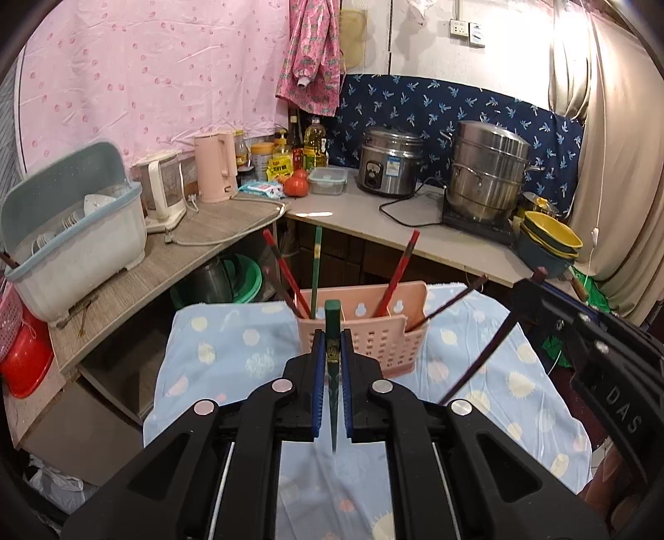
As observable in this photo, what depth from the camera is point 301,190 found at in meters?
0.903

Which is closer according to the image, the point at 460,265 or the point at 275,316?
the point at 275,316

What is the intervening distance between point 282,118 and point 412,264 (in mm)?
920

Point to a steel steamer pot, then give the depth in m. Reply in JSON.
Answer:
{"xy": [490, 170], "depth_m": 0.624}

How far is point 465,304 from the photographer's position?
49.3cm

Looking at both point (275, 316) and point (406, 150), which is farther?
point (406, 150)

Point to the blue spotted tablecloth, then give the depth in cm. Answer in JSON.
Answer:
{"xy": [233, 345], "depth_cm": 41.1}

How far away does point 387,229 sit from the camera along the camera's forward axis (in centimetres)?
75.4

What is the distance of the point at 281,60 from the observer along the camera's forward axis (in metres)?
0.887

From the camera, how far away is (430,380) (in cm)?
37.9

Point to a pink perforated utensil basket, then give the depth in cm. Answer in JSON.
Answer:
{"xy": [374, 341], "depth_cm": 32.6}

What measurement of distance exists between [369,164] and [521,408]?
0.897 meters

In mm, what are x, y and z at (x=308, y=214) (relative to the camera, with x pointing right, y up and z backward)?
(-75, 176, -803)

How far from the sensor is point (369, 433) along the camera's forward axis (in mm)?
64

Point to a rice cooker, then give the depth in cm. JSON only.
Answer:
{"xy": [390, 166], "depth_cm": 87.1}

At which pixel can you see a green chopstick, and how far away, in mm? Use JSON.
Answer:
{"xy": [333, 328], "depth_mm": 116}

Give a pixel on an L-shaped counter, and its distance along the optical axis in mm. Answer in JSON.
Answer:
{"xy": [340, 212], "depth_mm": 827}

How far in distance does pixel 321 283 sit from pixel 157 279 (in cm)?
70.6

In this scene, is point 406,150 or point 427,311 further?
point 406,150

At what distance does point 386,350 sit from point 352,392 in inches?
11.28

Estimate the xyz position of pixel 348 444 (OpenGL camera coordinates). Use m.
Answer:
(0.022, -0.244, -0.295)

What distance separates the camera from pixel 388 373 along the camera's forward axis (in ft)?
1.253

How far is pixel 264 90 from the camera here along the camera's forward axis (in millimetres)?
946
